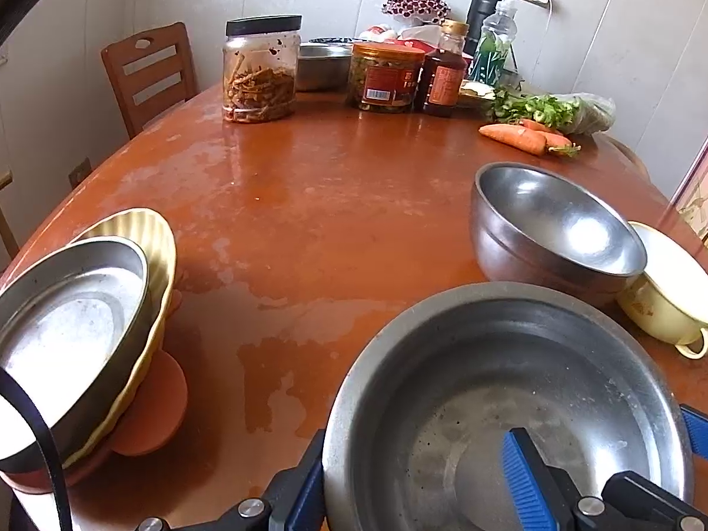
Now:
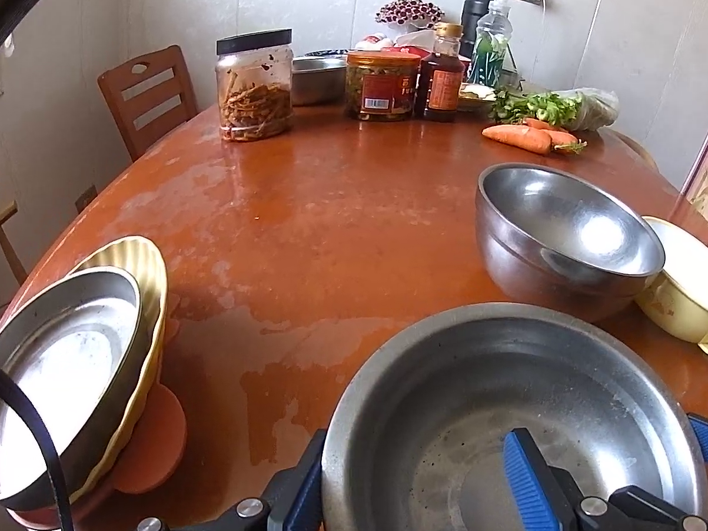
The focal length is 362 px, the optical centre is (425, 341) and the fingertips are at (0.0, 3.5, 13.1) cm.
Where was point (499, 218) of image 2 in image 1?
[492, 213]
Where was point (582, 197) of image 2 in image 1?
[572, 199]
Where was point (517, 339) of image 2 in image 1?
[515, 320]
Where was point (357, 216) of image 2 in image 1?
[353, 203]
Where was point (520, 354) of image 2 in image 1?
[518, 334]
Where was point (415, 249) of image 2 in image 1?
[409, 238]
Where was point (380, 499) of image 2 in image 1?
[378, 484]
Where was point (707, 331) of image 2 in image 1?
[684, 334]
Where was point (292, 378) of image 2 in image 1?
[288, 352]
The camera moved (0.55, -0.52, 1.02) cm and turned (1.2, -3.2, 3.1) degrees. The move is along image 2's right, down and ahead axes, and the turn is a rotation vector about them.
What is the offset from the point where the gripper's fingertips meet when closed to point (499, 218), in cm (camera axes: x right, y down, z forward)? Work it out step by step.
Match in image 1: (492, 213)
Lens distortion: small
With the camera's turn undone = (492, 213) rotated by (-1.2, 3.2, -3.1) degrees = (506, 216)
Disparity in x = 506 - 499 = 7 px, too small to triangulate
Depth by eye ~ 16.4 cm
Right of the camera ~ 3.6 cm
Down from the camera ~ -5.9 cm
Offset = (right, down, depth) - fingertips = (3.6, -5.9, 16.4) - (0.0, 3.5, 13.1) = (3.6, -9.4, 3.3) cm
Between the fingers? no
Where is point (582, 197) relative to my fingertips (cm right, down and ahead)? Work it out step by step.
Match in image 1: (572, 199)
Lens distortion: too large to triangulate
Depth by eye ~ 21.9 cm
Right of the camera ~ 10.9 cm
Down from the camera ~ -10.0 cm
Offset = (right, down, depth) - fingertips = (10.9, -10.0, 21.9) - (0.0, 3.5, 13.1) = (10.9, -13.5, 8.8) cm
Between the fingers? no
